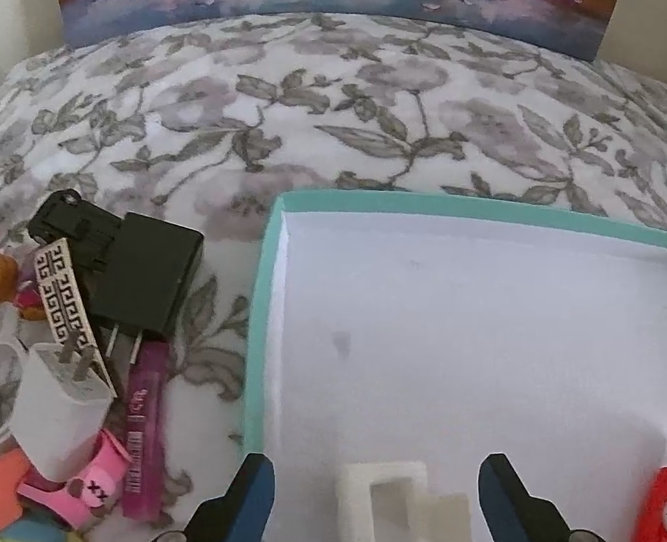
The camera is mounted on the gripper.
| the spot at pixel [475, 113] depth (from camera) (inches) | 10.6 |
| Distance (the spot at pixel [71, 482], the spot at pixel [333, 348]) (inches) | 4.9 |
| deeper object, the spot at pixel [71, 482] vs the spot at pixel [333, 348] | spot at pixel [333, 348] |
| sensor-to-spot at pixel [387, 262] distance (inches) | 7.8 |
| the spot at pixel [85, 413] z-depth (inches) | 5.0 |
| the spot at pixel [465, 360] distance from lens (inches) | 6.9 |
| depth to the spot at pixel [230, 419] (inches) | 6.5 |
